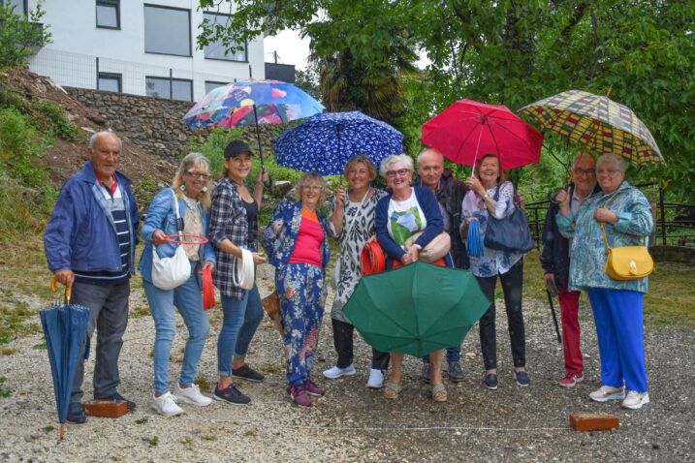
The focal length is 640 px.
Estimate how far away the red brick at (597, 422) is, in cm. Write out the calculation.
Opposite edges: (569, 422), (619, 422)
Physical span ≈ 33.1 cm
Span in the image = 619 - 569 = 50 px
Distance from the camera = focal length * physical span / span in the image = 640 * 33.1 / 50 = 423.7 cm
